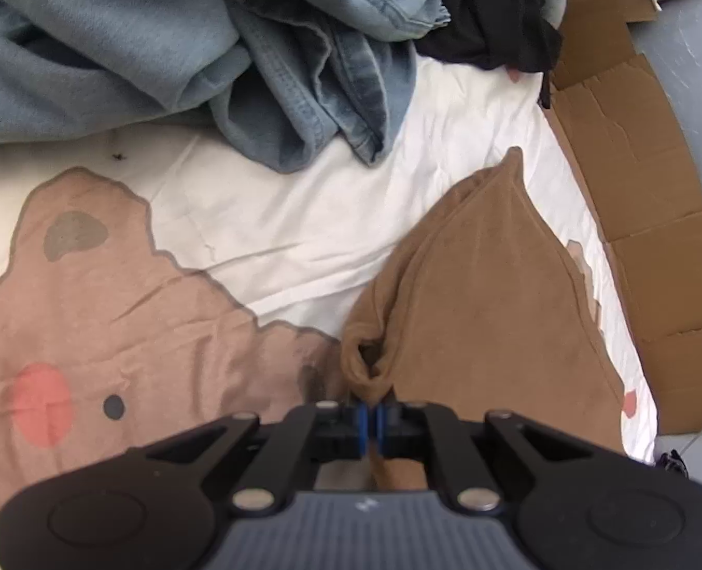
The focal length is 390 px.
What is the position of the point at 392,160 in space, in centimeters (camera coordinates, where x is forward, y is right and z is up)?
(25.7, 2.8, 8.7)

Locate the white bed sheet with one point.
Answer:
[288, 221]

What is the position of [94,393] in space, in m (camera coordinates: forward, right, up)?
(0.135, -0.113, -0.046)

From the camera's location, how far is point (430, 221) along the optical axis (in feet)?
0.872

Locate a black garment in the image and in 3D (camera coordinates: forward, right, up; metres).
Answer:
[495,24], at (0.315, 0.148, 0.277)

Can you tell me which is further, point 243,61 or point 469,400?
point 469,400

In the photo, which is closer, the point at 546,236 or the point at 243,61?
the point at 243,61

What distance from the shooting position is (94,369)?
138 mm

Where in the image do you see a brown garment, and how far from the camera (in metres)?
(479, 304), 0.284 metres

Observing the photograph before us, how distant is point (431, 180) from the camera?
0.941 ft

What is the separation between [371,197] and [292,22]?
0.121 m

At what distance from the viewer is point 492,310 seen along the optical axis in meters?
0.293

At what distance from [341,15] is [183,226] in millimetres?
136

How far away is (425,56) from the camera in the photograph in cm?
31.8

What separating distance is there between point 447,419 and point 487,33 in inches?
15.37

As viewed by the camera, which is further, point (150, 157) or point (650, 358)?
point (650, 358)

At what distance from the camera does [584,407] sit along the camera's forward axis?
36.5cm

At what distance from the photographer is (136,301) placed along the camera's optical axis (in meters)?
0.156

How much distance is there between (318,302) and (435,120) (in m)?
0.199

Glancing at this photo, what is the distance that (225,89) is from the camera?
17.0cm
